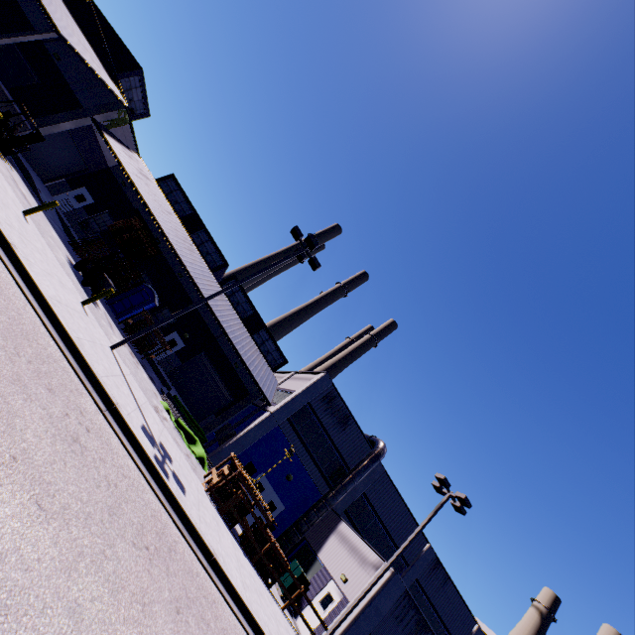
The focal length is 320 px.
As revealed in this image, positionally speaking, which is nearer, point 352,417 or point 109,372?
point 109,372

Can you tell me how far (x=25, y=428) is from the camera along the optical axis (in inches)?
183

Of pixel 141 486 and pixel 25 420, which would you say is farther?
pixel 141 486

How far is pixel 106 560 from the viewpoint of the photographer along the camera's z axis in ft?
15.1

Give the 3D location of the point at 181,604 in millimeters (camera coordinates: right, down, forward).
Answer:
(-2556, 5382, 5949)

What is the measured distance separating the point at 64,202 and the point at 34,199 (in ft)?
30.5

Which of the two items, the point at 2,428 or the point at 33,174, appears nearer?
the point at 2,428

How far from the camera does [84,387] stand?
26.3 feet

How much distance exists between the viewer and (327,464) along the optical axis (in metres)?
23.4

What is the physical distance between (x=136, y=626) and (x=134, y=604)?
1.03ft

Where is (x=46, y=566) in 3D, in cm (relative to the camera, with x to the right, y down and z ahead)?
(-299, 274, 350)

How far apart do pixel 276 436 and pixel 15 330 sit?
715 inches

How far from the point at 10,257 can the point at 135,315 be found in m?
13.9

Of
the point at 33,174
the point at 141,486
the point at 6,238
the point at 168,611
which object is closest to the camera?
the point at 168,611

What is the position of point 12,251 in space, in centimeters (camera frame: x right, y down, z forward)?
(-791, -171, 823)

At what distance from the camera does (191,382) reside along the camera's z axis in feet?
90.9

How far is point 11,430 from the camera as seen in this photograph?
14.2 ft

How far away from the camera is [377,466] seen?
24453 millimetres

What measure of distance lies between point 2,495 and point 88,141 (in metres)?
29.2

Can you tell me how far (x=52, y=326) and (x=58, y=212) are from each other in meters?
20.8

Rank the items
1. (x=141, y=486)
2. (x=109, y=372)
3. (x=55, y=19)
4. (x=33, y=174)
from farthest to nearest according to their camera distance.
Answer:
(x=33, y=174), (x=55, y=19), (x=109, y=372), (x=141, y=486)

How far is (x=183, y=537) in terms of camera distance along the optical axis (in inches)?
327

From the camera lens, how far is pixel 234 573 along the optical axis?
32.2 ft
